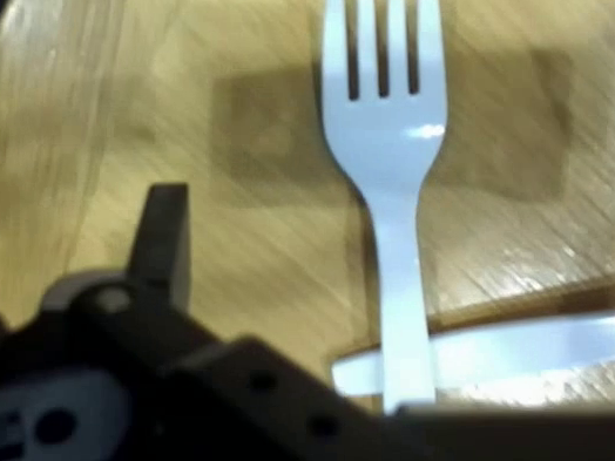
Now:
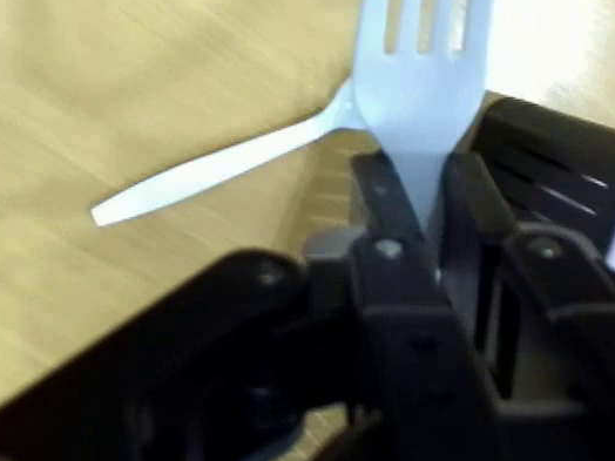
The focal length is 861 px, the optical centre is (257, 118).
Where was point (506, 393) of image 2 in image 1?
on the gripper
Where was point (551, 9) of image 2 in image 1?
out of view
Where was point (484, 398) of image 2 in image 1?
on the gripper
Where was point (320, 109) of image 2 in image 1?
out of view
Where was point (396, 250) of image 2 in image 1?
on the gripper
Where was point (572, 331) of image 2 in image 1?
on the gripper
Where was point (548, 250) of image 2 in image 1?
on the gripper
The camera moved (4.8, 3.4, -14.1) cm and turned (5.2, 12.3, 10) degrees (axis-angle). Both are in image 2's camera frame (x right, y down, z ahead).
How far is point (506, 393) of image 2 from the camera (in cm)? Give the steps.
Same point in image 1: it moves with the camera, so can't triangulate
Depth ≈ 12.9 cm
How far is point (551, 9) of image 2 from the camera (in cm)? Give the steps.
Same point in image 1: out of view, so can't triangulate
Depth ≈ 39.4 cm
